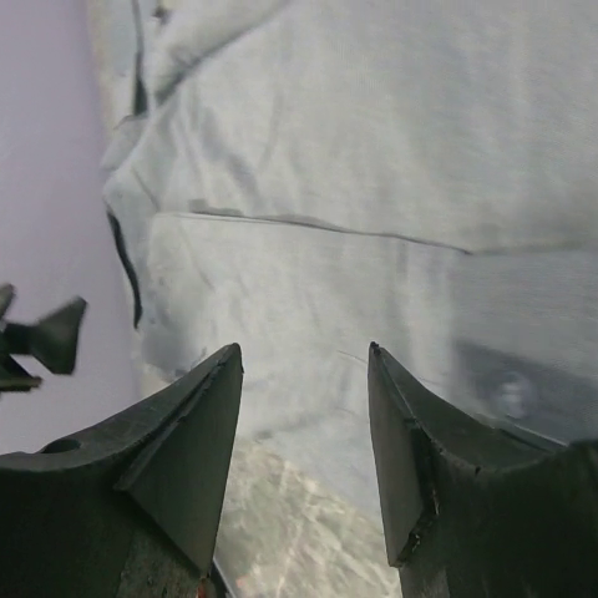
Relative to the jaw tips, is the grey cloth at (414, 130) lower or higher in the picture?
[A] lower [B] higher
[B] higher
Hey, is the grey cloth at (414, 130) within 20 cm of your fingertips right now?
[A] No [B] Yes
[B] Yes
